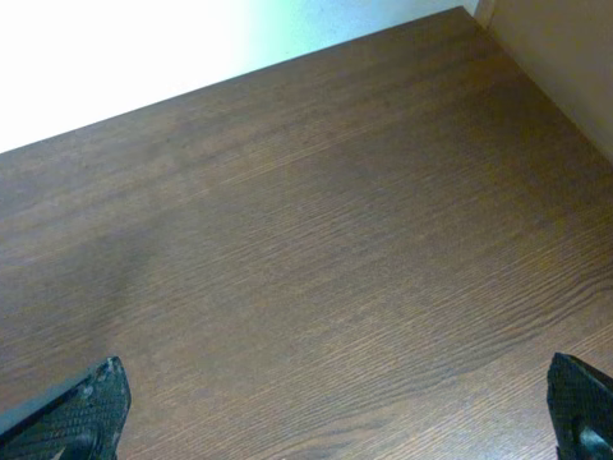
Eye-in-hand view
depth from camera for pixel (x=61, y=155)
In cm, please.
It's about 46.6 centimetres away.
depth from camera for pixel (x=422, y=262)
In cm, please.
It's about 40.4 centimetres away.
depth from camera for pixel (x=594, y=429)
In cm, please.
It's about 7.0 centimetres away.
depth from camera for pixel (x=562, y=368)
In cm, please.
It's about 8.2 centimetres away.
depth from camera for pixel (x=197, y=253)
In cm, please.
It's about 41.2 centimetres away.
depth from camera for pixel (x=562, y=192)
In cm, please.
It's about 43.8 centimetres away.
